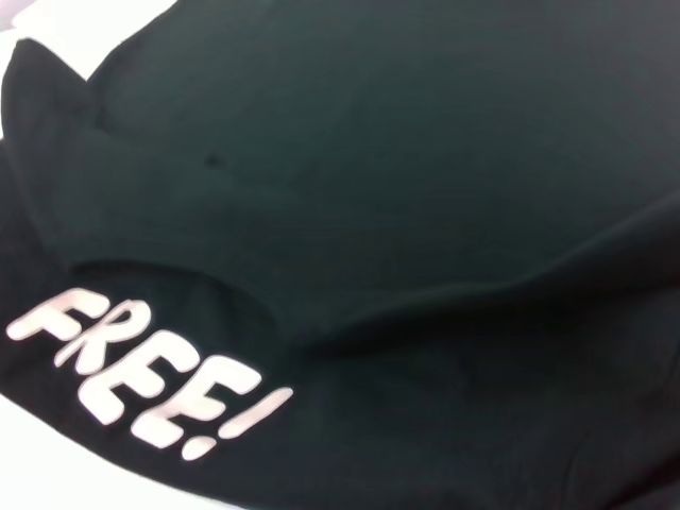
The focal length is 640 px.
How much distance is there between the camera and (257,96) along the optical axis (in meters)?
0.487

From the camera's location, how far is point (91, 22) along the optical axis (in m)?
0.684

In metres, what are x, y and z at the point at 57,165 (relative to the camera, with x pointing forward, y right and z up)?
(0.484, -0.215, 0.069)

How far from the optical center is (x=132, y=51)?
57.9 centimetres

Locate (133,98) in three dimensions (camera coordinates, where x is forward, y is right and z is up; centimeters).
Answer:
(53.1, -17.4, 13.1)

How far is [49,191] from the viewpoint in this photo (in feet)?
1.528

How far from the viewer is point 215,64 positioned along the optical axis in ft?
1.729

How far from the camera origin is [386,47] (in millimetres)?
476

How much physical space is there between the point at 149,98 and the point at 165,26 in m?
0.108

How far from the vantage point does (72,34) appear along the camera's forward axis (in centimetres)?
67.3

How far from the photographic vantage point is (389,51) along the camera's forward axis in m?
0.472

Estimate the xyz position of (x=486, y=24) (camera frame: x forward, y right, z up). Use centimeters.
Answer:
(46.4, 10.0, 16.7)

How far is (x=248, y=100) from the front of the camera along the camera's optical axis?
0.488 m
